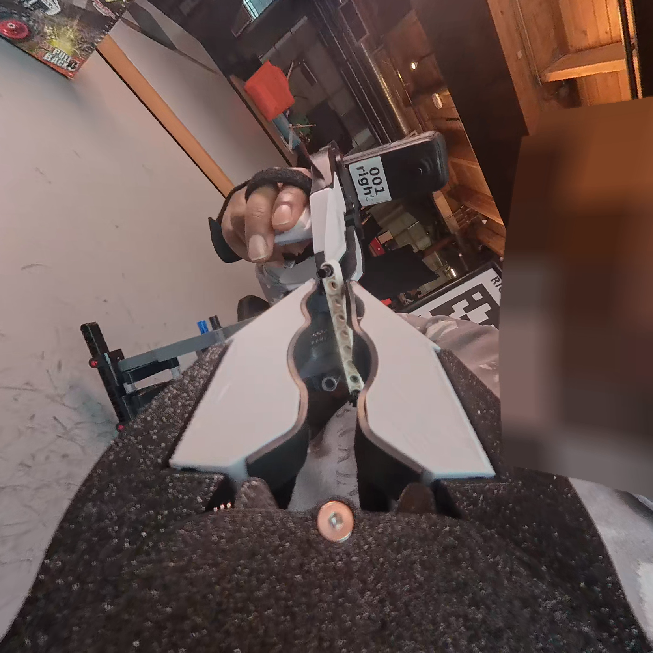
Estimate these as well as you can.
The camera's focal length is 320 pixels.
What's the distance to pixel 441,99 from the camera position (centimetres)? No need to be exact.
471 centimetres

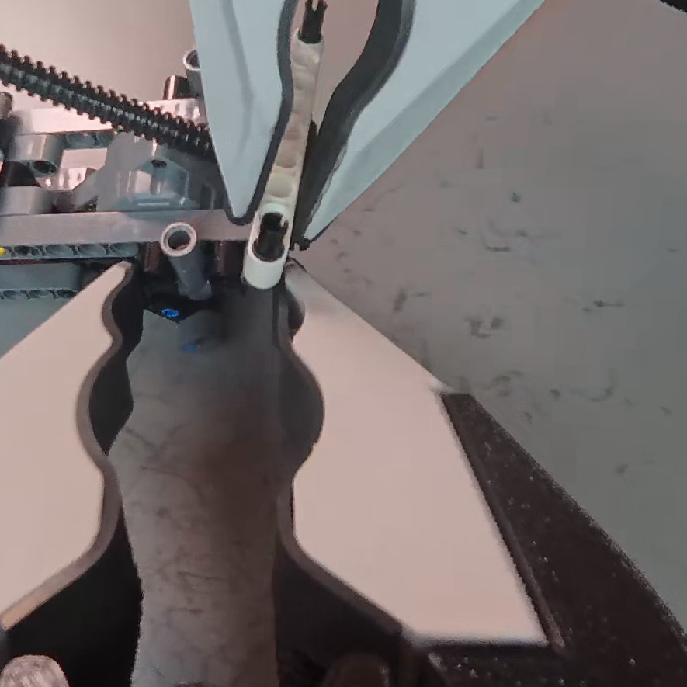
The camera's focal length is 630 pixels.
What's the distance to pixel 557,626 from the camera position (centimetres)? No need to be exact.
7 centimetres

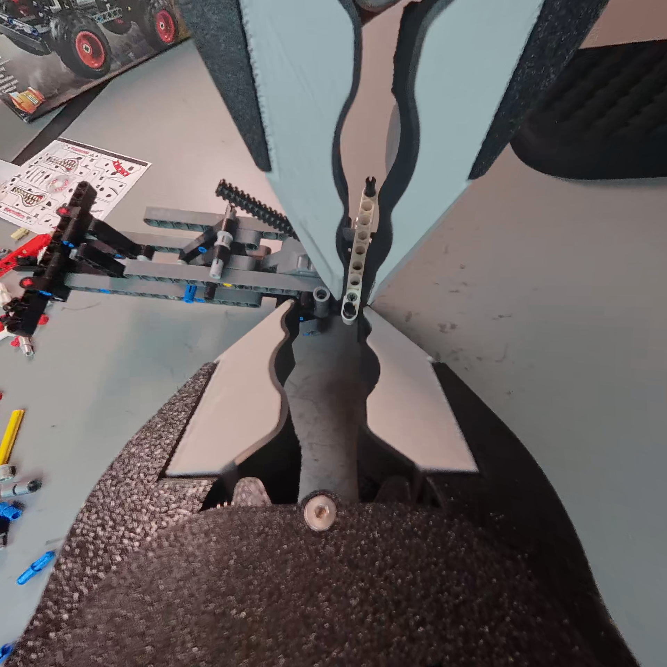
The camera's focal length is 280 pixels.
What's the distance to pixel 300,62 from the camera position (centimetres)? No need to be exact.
7 centimetres

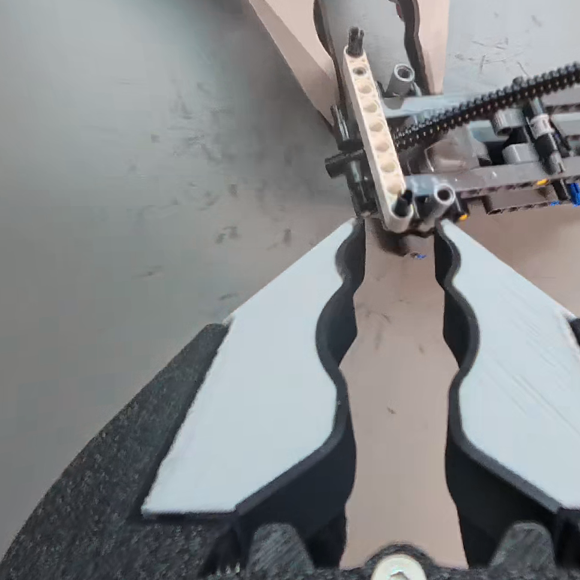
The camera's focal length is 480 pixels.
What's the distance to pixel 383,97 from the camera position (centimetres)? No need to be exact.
17 centimetres

